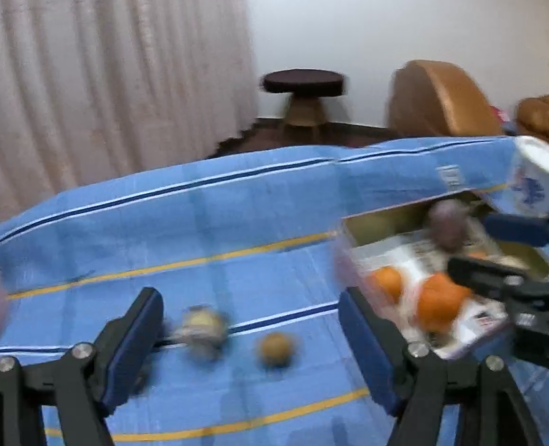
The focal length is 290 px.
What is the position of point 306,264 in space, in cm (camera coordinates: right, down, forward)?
(3.0, 3.8, 26.8)

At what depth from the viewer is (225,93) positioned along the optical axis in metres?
1.857

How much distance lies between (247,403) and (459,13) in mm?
2713

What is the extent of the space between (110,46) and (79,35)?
0.555 ft

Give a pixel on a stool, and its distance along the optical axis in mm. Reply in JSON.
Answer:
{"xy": [303, 83], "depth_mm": 1710}

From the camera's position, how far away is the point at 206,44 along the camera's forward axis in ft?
5.156

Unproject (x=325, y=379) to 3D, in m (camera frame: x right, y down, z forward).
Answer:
(0.038, 0.110, 0.181)

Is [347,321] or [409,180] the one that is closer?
[347,321]

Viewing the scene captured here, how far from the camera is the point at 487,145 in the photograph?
352mm

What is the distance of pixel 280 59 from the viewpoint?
213.2cm

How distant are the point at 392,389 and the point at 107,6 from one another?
1351 millimetres

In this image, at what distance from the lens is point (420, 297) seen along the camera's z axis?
0.196m

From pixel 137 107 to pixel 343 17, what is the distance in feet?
5.796

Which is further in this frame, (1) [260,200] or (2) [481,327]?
(1) [260,200]

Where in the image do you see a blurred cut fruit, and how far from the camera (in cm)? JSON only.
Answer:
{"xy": [203, 326], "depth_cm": 18.7}

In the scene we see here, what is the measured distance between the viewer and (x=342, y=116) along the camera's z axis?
2.340 metres

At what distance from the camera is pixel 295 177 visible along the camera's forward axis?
295 mm

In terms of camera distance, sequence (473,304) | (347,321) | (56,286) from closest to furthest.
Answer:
(347,321) < (473,304) < (56,286)

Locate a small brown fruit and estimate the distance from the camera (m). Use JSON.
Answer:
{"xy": [278, 348], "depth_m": 0.185}

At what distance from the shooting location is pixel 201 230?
27.6 centimetres
